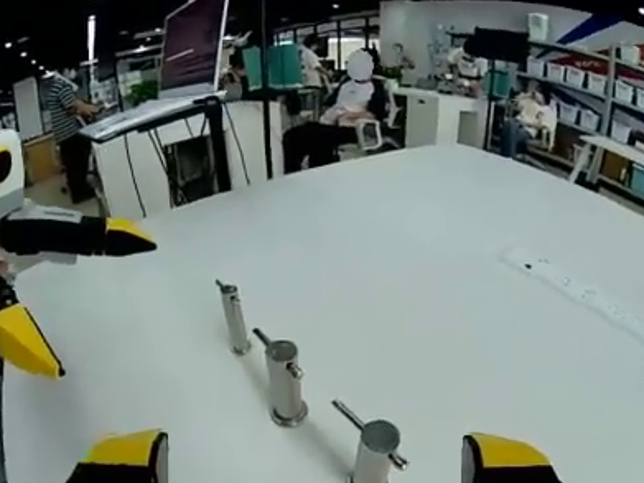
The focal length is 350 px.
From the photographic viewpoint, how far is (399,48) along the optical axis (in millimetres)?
5223

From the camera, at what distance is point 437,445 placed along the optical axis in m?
0.20

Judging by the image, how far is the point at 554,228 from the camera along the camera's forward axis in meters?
0.51

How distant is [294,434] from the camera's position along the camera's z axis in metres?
0.21

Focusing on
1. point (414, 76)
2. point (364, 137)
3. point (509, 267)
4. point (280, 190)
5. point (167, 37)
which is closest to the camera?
point (509, 267)

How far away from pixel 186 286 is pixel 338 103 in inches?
93.64

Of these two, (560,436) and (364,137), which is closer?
(560,436)

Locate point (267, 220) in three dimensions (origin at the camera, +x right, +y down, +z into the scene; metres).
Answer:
(-0.079, -0.032, 0.510)

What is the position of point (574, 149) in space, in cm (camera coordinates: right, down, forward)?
(347.7, -138.2, 376.8)

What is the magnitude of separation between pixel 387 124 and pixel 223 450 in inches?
143.95

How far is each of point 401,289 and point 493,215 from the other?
0.29 meters

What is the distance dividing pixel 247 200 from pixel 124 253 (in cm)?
34.9

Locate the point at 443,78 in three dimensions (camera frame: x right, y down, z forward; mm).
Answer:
(1656, -2230, 4148)

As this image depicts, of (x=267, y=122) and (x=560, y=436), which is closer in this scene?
(x=560, y=436)

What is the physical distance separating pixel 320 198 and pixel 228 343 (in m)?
0.35

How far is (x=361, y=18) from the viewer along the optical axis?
17.652ft

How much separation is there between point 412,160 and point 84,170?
3284 mm

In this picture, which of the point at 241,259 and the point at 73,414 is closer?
the point at 73,414

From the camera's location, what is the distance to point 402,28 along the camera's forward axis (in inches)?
202.97

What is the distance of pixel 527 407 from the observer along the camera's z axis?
21.5cm

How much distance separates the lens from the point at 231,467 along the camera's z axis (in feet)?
0.60

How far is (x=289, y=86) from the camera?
5.641 feet

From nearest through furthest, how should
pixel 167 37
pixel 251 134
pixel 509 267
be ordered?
pixel 509 267
pixel 167 37
pixel 251 134
